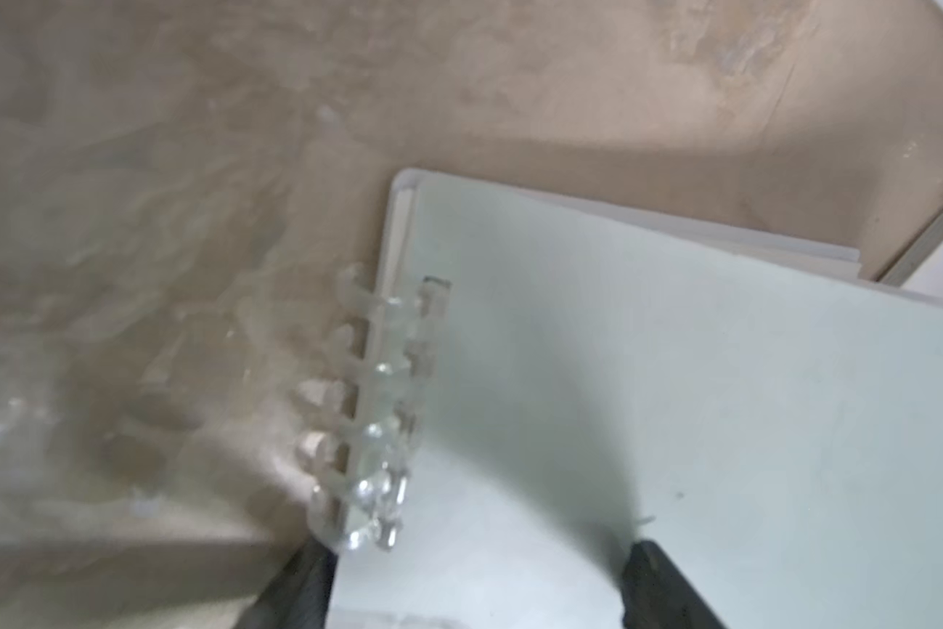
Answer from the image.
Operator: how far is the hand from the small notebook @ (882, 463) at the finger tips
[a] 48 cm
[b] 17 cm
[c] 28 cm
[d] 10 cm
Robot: [d] 10 cm
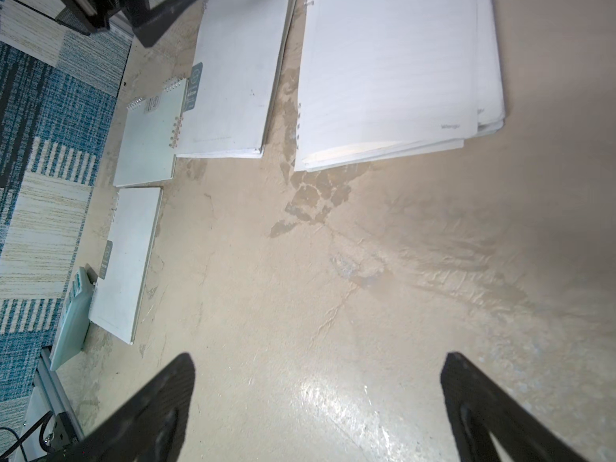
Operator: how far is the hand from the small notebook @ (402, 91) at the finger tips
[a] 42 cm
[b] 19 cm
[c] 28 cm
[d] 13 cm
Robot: [b] 19 cm
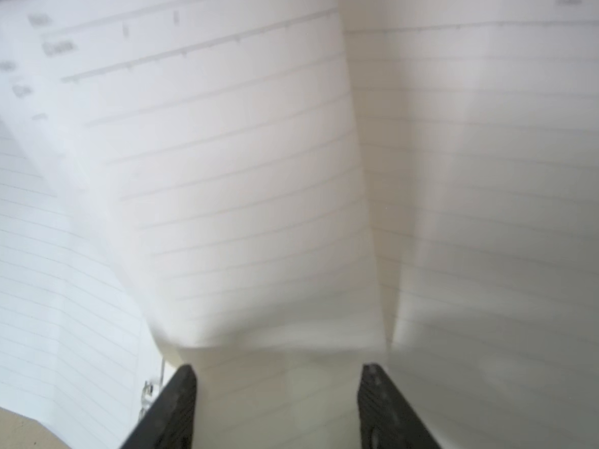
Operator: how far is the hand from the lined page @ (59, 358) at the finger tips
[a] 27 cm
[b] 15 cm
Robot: [b] 15 cm
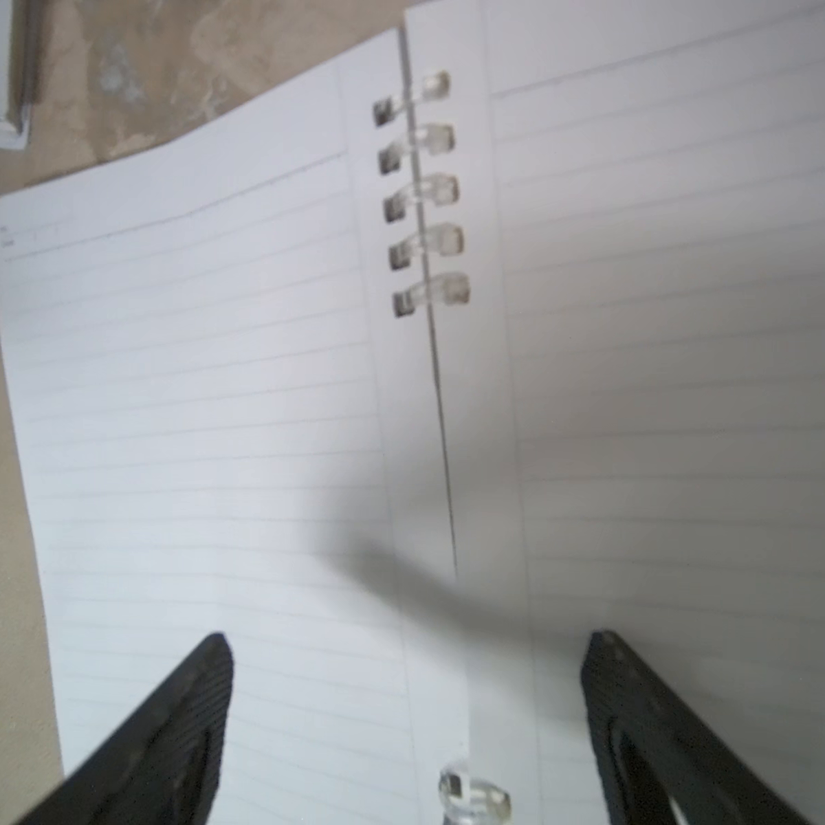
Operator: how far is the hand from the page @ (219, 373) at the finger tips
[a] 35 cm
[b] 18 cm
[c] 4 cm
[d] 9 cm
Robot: [d] 9 cm
